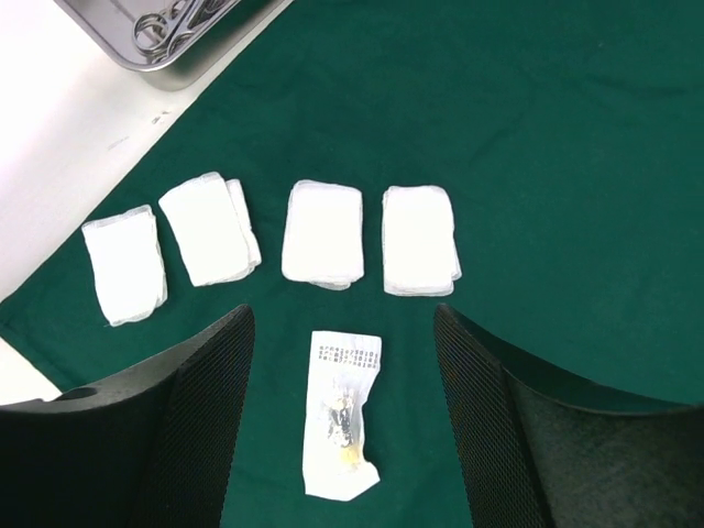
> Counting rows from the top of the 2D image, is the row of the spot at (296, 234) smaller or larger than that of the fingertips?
smaller
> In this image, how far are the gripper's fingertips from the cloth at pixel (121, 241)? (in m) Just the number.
0.217
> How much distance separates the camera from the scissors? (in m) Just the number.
0.321
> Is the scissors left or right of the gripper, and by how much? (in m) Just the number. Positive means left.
0.142
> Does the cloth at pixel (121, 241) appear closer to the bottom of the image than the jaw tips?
no
